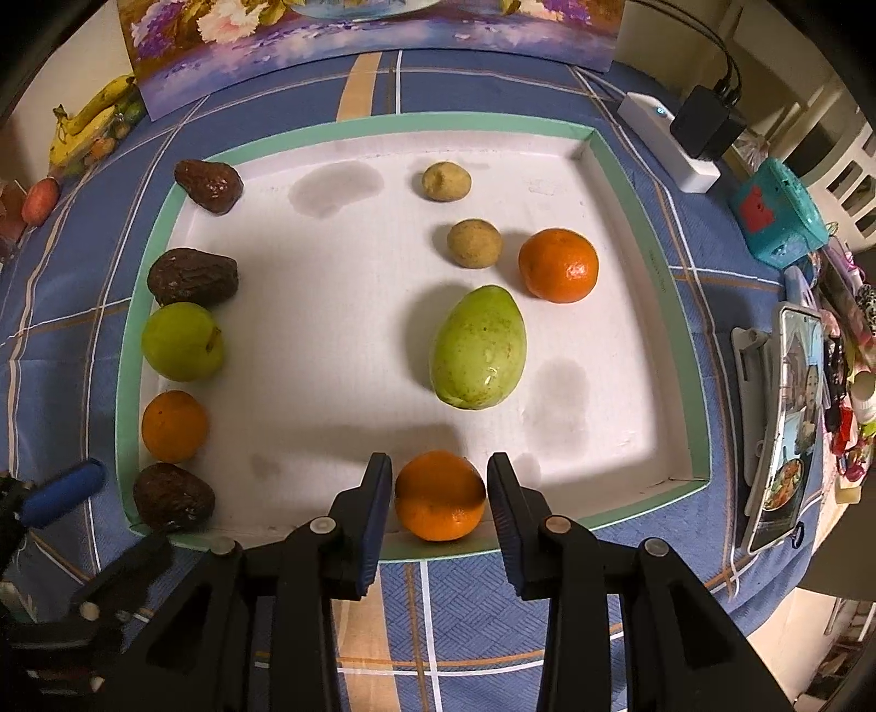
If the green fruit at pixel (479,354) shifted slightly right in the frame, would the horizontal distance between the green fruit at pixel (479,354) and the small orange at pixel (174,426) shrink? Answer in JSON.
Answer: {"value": "no"}
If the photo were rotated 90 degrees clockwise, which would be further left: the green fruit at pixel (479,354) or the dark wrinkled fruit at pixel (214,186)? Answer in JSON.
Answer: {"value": "the green fruit"}
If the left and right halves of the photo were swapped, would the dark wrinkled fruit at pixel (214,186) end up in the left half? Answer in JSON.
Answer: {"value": "no"}
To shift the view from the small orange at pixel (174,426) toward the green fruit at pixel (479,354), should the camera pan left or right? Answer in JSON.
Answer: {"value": "right"}
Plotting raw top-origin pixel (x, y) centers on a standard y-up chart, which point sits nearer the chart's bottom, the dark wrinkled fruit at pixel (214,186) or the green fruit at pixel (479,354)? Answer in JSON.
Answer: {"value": "the dark wrinkled fruit"}
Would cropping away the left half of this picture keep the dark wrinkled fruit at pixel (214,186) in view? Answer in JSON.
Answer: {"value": "no"}
